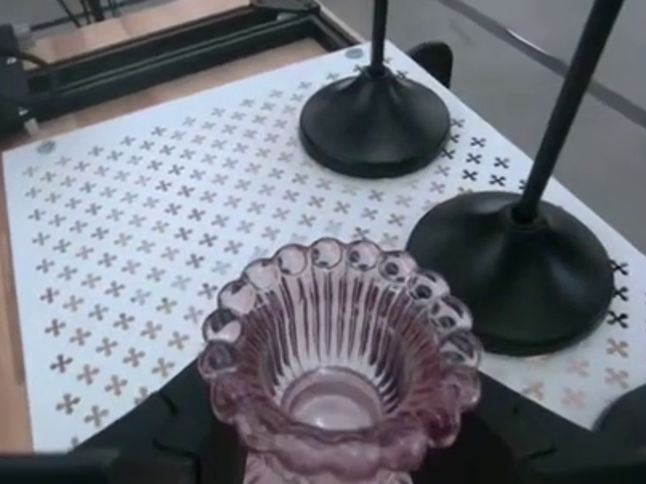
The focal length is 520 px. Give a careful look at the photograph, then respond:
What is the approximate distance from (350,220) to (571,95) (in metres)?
0.09

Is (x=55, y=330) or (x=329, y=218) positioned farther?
(x=329, y=218)

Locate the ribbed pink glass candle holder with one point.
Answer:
(340,371)

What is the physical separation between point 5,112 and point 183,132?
0.33 meters

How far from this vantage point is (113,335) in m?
0.17

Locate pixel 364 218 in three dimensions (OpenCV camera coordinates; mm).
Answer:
(16, -9, 205)

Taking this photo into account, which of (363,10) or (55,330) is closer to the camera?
(55,330)

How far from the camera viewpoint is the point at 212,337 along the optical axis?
0.08 metres

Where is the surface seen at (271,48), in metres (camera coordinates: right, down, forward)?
(-0.056, -0.207, 0.563)

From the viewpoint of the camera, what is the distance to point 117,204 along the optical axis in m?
0.21

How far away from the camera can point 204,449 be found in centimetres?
6.0

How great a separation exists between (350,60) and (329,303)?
0.713 ft

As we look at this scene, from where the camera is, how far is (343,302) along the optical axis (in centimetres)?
8.9

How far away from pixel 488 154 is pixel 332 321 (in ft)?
0.53

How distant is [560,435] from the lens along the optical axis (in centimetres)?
6.4

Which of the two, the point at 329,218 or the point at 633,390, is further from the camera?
the point at 329,218

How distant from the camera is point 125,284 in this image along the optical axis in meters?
0.19

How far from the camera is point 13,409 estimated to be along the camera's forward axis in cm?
29.6
